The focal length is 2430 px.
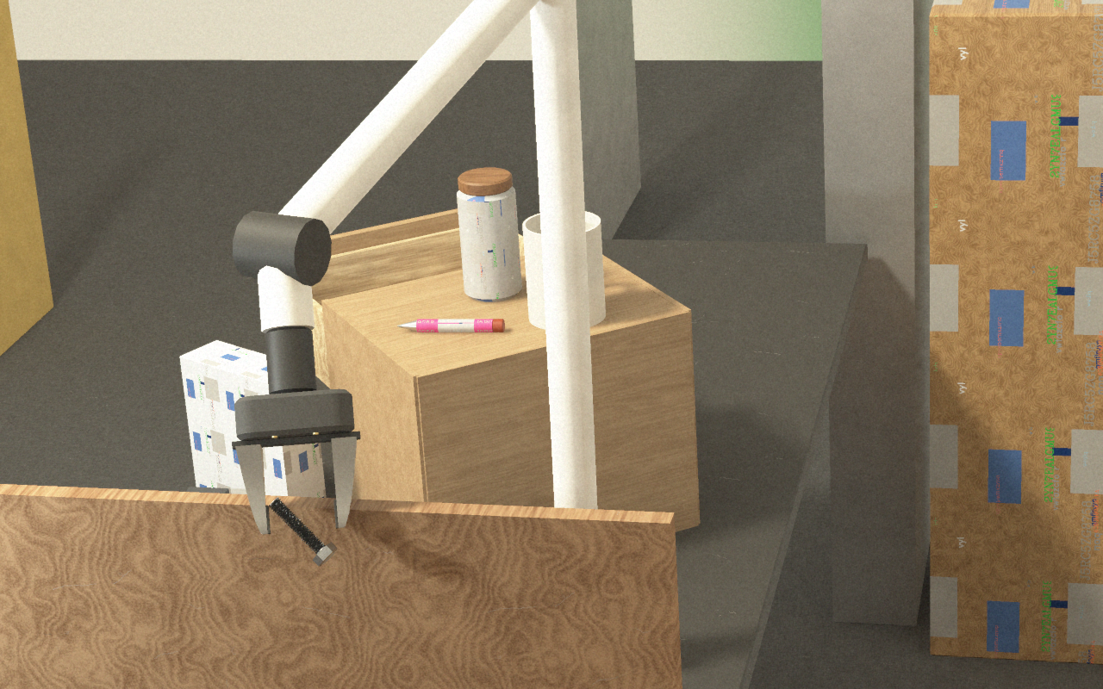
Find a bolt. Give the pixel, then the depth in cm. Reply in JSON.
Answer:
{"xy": [304, 532], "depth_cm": 201.9}

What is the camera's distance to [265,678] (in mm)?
2123

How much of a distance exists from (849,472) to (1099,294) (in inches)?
20.43

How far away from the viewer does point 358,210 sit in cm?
601.0

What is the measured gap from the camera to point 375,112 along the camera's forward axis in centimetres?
212.9

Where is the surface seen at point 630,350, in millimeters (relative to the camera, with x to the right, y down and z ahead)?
(87, 7, 2699)

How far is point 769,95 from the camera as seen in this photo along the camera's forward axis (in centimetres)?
671.4

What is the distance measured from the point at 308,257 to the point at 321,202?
2.15 inches

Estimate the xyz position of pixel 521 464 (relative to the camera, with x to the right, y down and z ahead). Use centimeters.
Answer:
(-3.3, 13.3, 268.4)

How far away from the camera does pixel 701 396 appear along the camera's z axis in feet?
10.38

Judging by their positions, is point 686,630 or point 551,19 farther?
point 686,630

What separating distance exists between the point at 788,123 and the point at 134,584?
4528 millimetres

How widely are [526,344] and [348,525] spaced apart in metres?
0.65

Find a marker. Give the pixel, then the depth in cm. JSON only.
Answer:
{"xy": [456, 325], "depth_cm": 269.4}

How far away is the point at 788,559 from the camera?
415.8 cm

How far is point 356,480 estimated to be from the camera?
2.85 metres

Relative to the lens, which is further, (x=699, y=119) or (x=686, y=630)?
(x=699, y=119)

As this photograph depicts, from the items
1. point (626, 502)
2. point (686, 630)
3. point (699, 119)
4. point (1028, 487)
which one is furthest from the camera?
point (699, 119)

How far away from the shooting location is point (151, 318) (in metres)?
5.41
